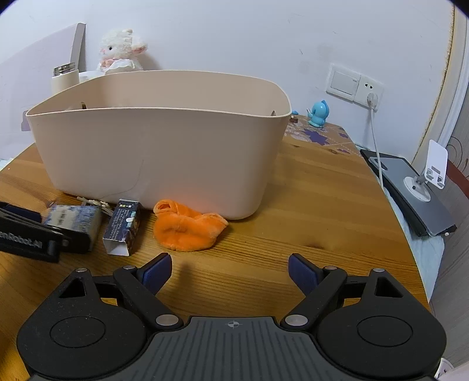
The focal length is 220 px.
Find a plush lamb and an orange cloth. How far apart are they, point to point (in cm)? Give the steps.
Plush lamb: pixel (121, 51), depth ≈ 40.2 cm
Orange cloth: pixel (188, 227), depth ≈ 18.3 cm
Offset in the image plane ≈ 48.5 cm
Depth offset = 40.2 − 18.3 = 21.9 cm
Distance = √(offset in the image plane² + depth offset²) = √(48.5² + 21.9²) = 53.2 cm
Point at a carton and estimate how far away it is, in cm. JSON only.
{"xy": [122, 227], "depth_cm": 17.5}
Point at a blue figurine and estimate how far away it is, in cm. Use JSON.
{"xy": [319, 112], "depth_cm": 47.6}
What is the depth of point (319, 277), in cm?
9.6
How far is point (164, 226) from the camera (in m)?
0.182
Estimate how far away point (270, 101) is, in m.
0.274
